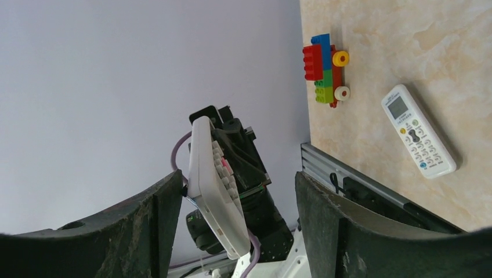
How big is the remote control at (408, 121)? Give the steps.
Actual span: about 12.8 cm
Edges: (390, 92), (443, 174)
Span in pixels = sqrt((443 - 390)^2 + (174 - 92)^2) = 98 px
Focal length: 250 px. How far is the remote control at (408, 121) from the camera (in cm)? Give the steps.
Depth = focal length * actual span / span in pixels = 250 * 12.8 / 98 = 32.7 cm
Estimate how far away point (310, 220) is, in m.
0.114
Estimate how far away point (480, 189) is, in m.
0.294
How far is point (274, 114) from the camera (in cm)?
69.8
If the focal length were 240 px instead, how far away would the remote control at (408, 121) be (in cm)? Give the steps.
Depth = focal length * actual span / span in pixels = 240 * 12.8 / 98 = 31.3 cm
